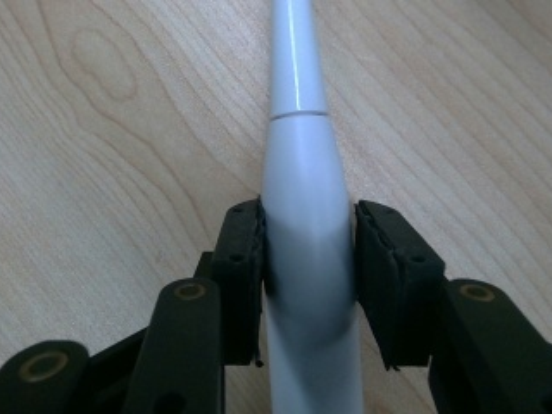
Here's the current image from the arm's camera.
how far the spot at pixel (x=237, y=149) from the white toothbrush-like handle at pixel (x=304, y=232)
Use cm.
3.9cm
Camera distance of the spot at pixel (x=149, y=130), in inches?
4.4in
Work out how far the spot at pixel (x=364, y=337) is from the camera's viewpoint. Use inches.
4.4in
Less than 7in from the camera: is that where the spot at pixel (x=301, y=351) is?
Yes
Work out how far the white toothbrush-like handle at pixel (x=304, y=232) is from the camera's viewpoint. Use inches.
3.4in
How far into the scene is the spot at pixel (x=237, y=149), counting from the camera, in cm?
11.2cm
